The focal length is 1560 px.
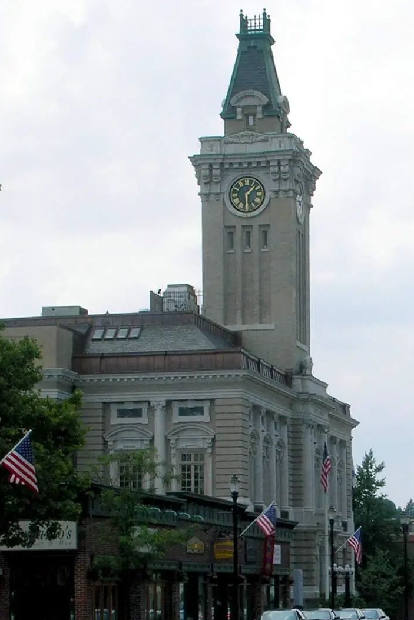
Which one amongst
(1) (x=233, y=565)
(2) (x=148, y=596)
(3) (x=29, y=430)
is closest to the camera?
(3) (x=29, y=430)

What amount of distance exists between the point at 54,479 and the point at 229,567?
24406mm

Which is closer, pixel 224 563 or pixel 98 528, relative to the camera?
pixel 98 528

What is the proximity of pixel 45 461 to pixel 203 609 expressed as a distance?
21.4m

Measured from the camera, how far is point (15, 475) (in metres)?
42.8

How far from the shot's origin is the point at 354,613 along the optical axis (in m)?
69.3

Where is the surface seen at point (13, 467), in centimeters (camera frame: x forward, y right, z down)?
(4270, -532, 432)

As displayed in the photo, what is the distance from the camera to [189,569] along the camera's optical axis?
6413 centimetres

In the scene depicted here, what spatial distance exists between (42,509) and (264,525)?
24.2m

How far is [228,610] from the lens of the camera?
7050 cm

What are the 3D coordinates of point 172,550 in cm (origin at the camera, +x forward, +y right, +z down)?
(6157, -135, 952)

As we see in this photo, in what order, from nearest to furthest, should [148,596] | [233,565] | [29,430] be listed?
[29,430]
[148,596]
[233,565]

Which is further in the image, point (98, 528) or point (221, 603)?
point (221, 603)

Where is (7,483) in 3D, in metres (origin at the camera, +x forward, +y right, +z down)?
(46.26, -5.93, 5.16)

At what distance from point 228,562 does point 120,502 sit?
69.4 feet

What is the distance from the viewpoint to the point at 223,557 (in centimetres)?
6856

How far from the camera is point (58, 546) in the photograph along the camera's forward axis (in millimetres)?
51825

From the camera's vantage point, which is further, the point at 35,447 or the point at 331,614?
the point at 331,614

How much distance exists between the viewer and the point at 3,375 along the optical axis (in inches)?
1852

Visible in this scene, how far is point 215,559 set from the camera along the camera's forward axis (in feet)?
225

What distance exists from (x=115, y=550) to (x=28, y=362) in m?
9.56

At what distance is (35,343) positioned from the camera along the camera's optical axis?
1997 inches

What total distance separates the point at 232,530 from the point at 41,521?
82.4 ft
